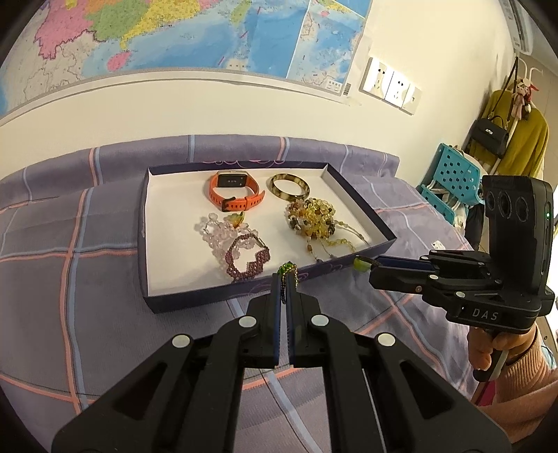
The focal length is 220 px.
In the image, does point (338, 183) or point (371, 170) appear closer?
point (338, 183)

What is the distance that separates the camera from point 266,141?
364 mm

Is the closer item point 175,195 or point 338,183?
point 175,195

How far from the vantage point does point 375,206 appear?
367mm

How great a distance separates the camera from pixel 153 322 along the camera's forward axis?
14.2 cm

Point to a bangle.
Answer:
(290, 186)

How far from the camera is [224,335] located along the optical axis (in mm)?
71

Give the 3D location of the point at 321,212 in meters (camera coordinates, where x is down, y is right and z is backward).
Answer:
(-0.016, 0.055, -0.288)

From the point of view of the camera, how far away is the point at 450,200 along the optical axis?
708 millimetres

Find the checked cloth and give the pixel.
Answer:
(70, 279)

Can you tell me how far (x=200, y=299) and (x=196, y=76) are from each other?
0.303 meters

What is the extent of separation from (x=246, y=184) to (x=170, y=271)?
0.164 m

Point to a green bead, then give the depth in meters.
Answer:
(288, 273), 0.120 meters

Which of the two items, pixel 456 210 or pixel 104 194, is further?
pixel 456 210

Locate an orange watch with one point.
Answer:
(234, 192)

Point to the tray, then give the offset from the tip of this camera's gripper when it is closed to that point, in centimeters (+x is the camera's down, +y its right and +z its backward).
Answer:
(344, 213), offset (-5.2, 9.8, -19.1)

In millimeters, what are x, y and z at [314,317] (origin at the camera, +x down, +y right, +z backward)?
(37, 14, -80)

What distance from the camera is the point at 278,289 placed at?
0.103 meters

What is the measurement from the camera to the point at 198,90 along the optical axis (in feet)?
0.868

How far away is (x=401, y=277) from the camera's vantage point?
0.135m

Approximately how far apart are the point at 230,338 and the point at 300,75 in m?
0.396

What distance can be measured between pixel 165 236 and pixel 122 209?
8.0 centimetres
